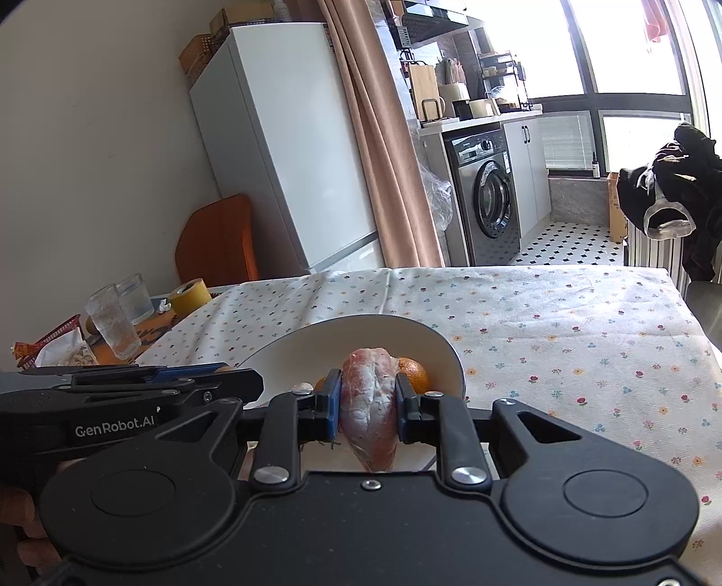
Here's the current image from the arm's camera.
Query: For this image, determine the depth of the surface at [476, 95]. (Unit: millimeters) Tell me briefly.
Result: The surface at [476, 95] appears at a camera distance of 2295 millimetres.
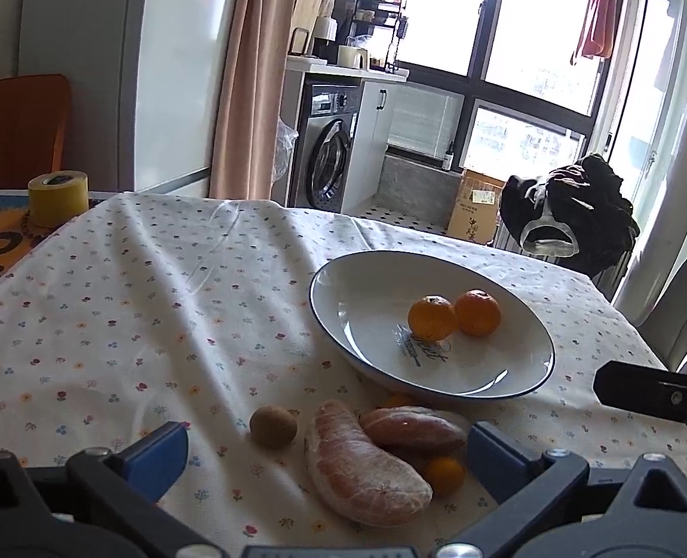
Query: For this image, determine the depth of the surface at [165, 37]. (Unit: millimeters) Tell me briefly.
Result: The surface at [165, 37] appears at a camera distance of 886 millimetres.
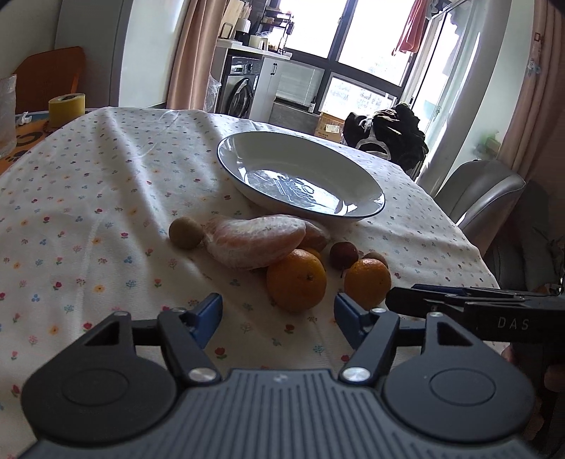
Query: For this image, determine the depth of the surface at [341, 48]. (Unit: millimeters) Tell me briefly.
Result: The surface at [341, 48] appears at a camera distance of 2185 millimetres.
